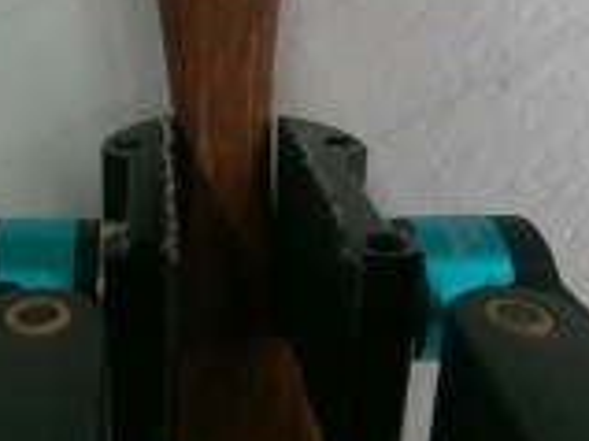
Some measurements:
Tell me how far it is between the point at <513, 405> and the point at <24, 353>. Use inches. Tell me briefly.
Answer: About 1.4 inches.
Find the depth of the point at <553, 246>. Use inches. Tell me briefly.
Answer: I'd say 4.7 inches.
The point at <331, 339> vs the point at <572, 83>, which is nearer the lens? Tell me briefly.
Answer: The point at <331, 339> is in front.
